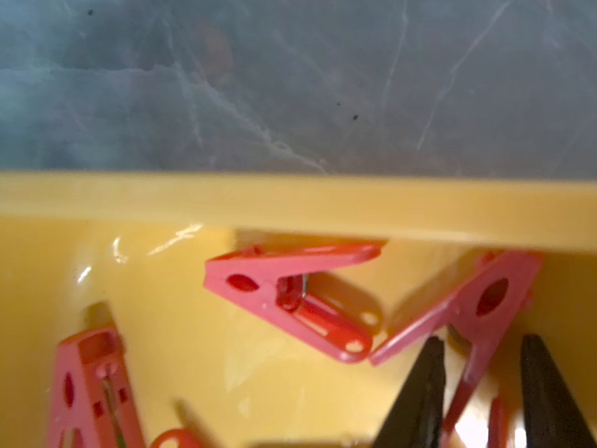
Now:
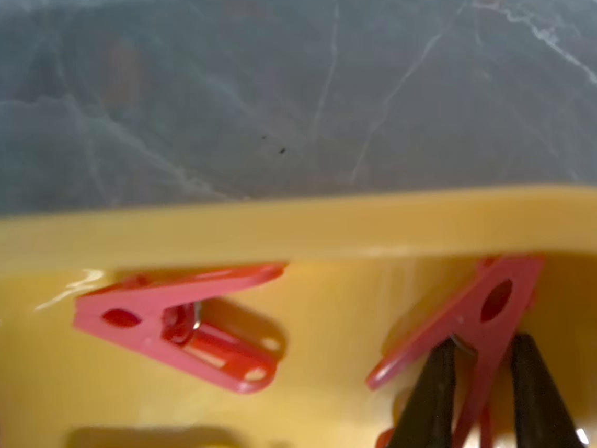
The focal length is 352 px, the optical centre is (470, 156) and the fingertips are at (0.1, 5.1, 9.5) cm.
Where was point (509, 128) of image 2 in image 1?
[578, 99]
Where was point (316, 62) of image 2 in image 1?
[387, 33]
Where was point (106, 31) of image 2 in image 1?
[207, 6]
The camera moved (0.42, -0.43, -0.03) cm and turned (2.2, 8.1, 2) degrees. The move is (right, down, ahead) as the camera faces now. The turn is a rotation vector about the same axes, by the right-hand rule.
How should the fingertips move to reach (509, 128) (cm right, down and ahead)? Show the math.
Same point in image 1: (578, 99)
Lens distortion: small, but non-square pixels can throw off triangulation
Depth by eye ≈ 10.1 cm
Right of the camera = (x - centre x) * depth / focal length = (509 - 470) * 10.1 / 352 = 1.1 cm
Down from the camera = (y - centre y) * depth / focal length = (128 - 156) * 10.1 / 352 = -0.8 cm
Offset = (right, down, depth) - fingertips = (1.1, -0.8, 10.1) - (0.1, 5.1, 9.5) = (1.0, -5.9, 0.6) cm
Between the fingers? no
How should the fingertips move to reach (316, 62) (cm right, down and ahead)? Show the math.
Same point in image 1: (387, 33)
Lens distortion: small, but non-square pixels can throw off triangulation
Depth by eye ≈ 10.6 cm
Right of the camera ≈ -4.7 cm
Down from the camera ≈ -2.6 cm
Offset = (right, down, depth) - fingertips = (-4.7, -2.6, 10.6) - (0.1, 5.1, 9.5) = (-4.8, -7.7, 1.1) cm
Between the fingers? no
